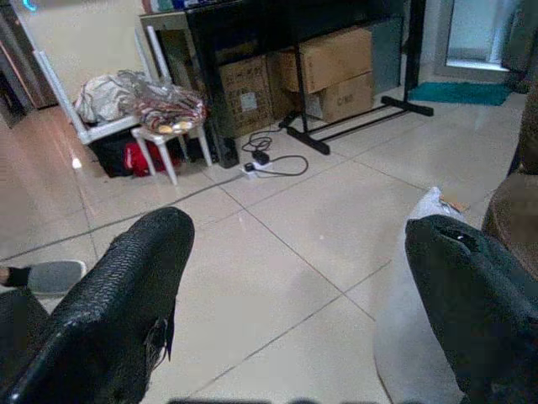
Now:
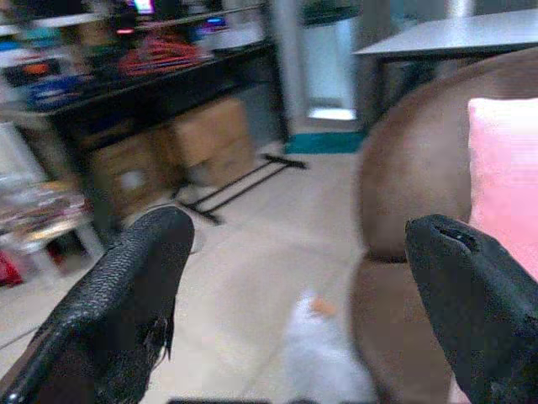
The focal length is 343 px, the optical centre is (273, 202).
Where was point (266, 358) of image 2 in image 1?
[356, 275]
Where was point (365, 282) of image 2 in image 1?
[500, 195]
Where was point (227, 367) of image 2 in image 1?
[315, 274]
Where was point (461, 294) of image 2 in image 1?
on the gripper
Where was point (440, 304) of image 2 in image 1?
on the gripper
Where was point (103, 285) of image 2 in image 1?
on the gripper
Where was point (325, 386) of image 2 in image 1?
hidden
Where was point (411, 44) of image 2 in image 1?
out of view
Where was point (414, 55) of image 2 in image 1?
out of view
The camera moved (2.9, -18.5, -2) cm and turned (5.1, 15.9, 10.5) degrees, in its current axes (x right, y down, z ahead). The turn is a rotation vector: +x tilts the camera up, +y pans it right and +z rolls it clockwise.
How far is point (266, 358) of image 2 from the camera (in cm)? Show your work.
Match in image 1: (356, 275)
Lens distortion: small
Corrected for the turn = (356, 275) rotated by (-5.1, -15.9, -10.5) degrees = (275, 297)
Parallax in y = 297 - 358 = -61 px
Pixels from centre = 297 - 202 = 95 px
Depth = (focal length × move down - pixels from centre × move ahead) / parallax = (343 × (-18.5) - 95 × (-2)) / (-61) = (-6345.5 - (-190)) / (-61) = -6155.5 / (-61) = 100.9 cm
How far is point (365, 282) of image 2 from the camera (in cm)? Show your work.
Match in image 1: (500, 195)
Lens distortion: small
Corrected for the turn = (500, 195) rotated by (-5.1, -15.9, -10.5) degrees = (380, 196)
Parallax in y = 196 - 282 = -86 px
Pixels from centre = 196 - 202 = -6 px
Depth = (focal length × move down - pixels from centre × move ahead) / parallax = (343 × (-18.5) - (-6) × (-2)) / (-86) = (-6345.5 - 12) / (-86) = -6357.5 / (-86) = 73.9 cm
